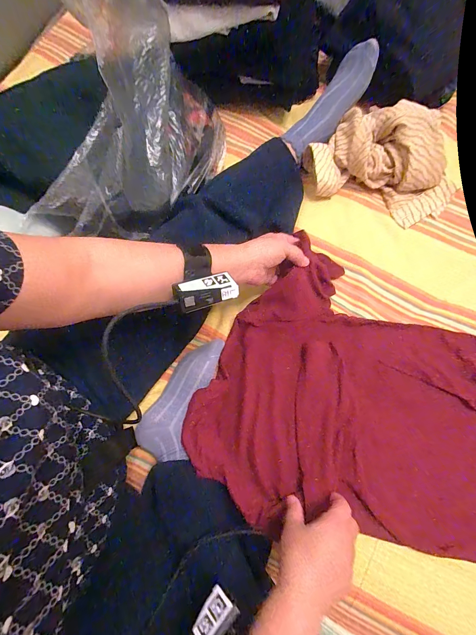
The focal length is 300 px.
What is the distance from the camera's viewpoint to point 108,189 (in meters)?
0.367

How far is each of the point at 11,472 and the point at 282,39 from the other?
71.7 centimetres

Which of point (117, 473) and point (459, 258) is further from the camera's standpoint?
point (459, 258)

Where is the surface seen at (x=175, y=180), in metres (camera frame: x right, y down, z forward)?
(-0.095, -0.206, 0.454)

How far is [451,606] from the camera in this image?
39.5 cm

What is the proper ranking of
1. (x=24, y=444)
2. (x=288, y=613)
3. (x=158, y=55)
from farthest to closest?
(x=158, y=55)
(x=288, y=613)
(x=24, y=444)

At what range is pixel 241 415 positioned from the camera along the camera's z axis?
1.538 ft

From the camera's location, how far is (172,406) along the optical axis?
0.467 meters

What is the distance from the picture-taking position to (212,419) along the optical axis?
0.466m

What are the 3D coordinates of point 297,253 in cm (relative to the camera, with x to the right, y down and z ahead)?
(8.4, -9.0, 42.4)

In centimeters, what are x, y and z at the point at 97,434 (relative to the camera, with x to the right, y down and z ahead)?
(-16.6, 13.9, 35.6)

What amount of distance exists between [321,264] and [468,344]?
267mm

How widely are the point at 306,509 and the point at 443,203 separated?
1.859 feet

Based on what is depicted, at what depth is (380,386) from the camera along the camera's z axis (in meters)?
0.467

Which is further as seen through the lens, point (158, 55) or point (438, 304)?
point (438, 304)

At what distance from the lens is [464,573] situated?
0.404 meters

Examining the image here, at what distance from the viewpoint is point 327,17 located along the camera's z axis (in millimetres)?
590

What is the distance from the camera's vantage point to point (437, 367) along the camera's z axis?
474 millimetres

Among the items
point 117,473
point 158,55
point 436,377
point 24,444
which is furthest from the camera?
point 436,377

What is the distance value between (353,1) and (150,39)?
462 millimetres

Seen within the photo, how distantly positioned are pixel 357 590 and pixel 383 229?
1.827 feet

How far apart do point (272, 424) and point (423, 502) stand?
0.754 ft

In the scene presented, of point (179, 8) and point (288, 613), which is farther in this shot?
point (179, 8)
